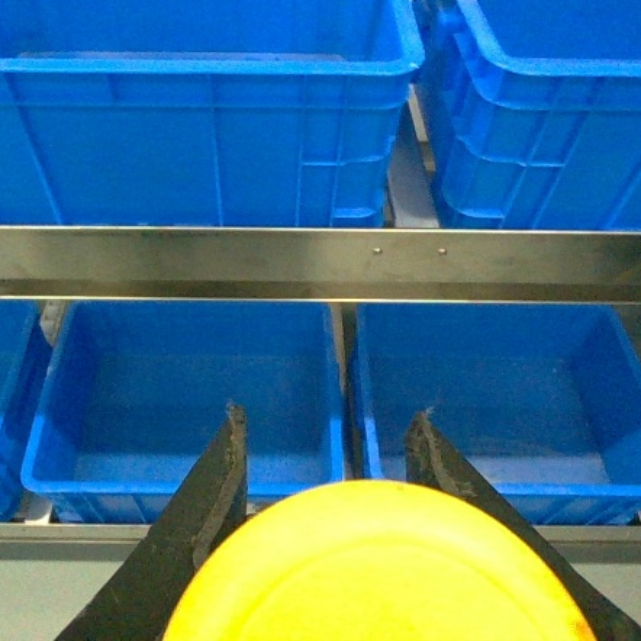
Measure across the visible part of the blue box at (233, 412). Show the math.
Real size ≈ 42.2 cm
Endpoints: (38, 412), (341, 412)
Size in the image = 341 − 38 = 303 px
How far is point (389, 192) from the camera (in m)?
0.513
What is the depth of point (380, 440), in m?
0.903
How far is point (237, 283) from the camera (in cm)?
51.7
